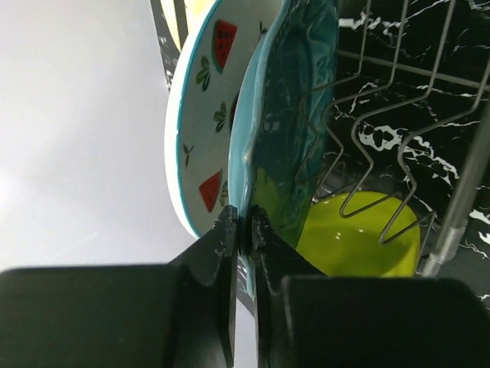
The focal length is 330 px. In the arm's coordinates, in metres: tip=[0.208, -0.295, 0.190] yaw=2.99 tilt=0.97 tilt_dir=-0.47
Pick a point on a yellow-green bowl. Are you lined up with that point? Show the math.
Yellow-green bowl: at (342, 246)
Going straight down, the gripper lands at: (446, 120)
Offset right in the picture ≈ -0.019 m
Offset up in the picture ≈ -0.112 m
Picture right, in the arm's axes = (cos(yaw), sin(yaw)) = (cos(2.99), sin(2.99)) = (-0.989, 0.151)
Picture up, in the arm's axes = (-sin(yaw), cos(yaw)) = (-0.151, -0.989)
Move = offset right × picture right + offset up × picture up = -0.019 × (-0.989, 0.151) + (-0.112) × (-0.151, -0.989) = (0.036, 0.108) m
Goal = tip + move = (0.208, -0.295) + (0.036, 0.108) = (0.244, -0.187) m
Length of the move = √(0.036² + 0.108²) = 0.114 m
Lined up (within 0.02 m)? 0.114 ≥ 0.02, so no
